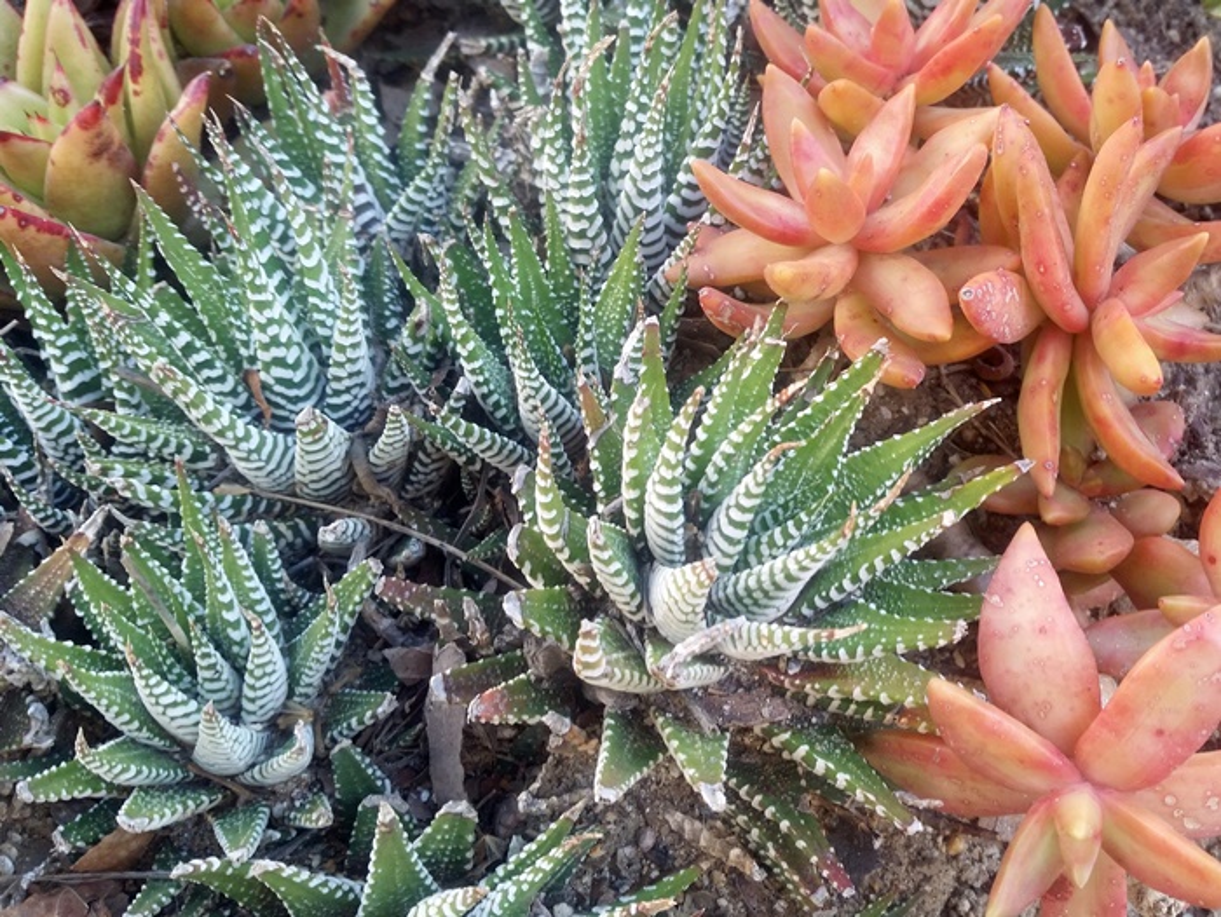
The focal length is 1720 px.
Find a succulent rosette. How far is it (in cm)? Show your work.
Location: (852, 232)
Endpoints: (698, 180), (1016, 267)
Apparent size = √((1016 − 698)² + (267 − 180)²) = 330 px
True size ≈ 6.7 cm
Distance = focal length × true size / apparent size = 1720 × 6.7 / 330 = 34.9 cm
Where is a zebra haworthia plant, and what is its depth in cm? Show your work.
Location: (724, 583)
Endpoints: (525, 410), (913, 823)
Apparent size = √((913 − 525)² + (823 − 410)²) = 567 px
True size ≈ 11.0 cm
Distance = focal length × true size / apparent size = 1720 × 11.0 / 567 = 33.4 cm
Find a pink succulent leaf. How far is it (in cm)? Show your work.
Location: (1036, 647)
Endpoints: (1010, 543), (1066, 752)
Apparent size = √((1066 − 1010)² + (752 − 543)²) = 216 px
True size ≈ 4.0 cm
Distance = focal length × true size / apparent size = 1720 × 4.0 / 216 = 31.9 cm
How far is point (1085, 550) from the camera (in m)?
0.356
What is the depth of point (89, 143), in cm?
38.1
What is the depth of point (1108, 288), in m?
0.351
